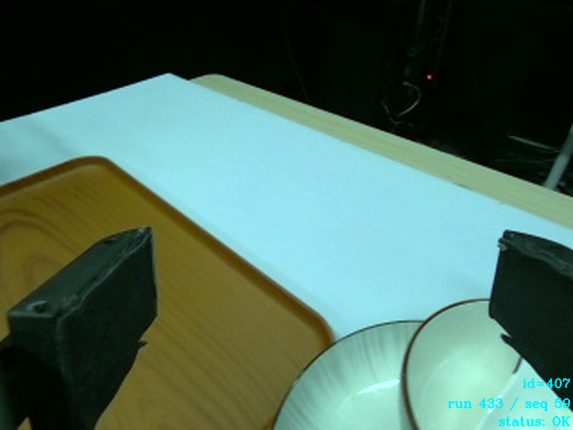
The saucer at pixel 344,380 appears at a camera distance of 0.222 metres.
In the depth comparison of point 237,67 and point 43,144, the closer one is point 43,144.
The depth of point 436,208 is 0.383 metres.
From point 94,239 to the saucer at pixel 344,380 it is 0.256 metres.
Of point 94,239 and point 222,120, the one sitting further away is point 222,120.
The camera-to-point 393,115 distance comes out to 1.649 metres.
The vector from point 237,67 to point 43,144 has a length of 0.909 metres.
